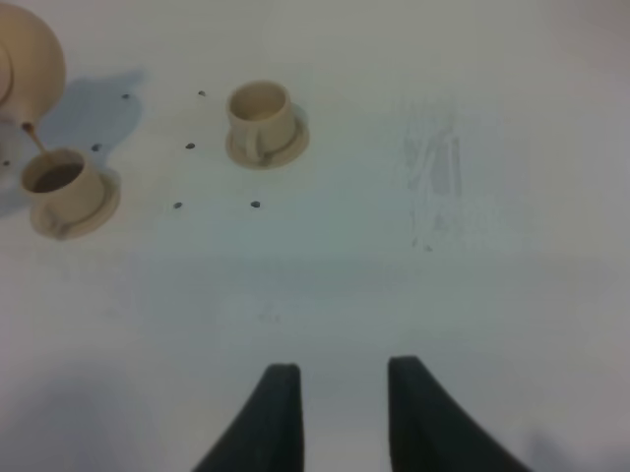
To get the tool pointing straight at the teapot near x=31, y=54, which way do I go and by how much, in metres?
Answer: Left: 0.195m and up: 0.035m.
